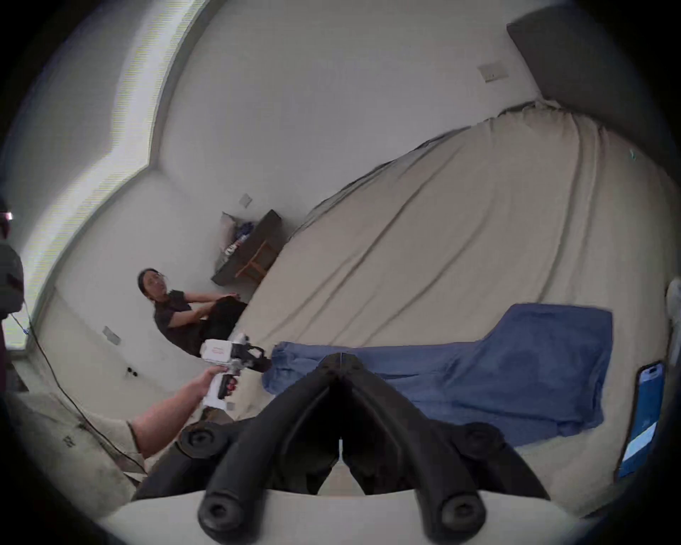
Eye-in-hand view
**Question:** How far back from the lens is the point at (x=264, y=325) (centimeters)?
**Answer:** 78.2

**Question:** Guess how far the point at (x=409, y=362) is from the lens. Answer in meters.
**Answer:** 0.291

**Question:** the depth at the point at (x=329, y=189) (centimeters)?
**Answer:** 145.4

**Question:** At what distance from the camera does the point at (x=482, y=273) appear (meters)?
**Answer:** 0.302

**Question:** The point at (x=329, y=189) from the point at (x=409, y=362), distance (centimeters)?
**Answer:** 141.2

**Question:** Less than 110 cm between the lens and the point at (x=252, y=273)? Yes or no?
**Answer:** No

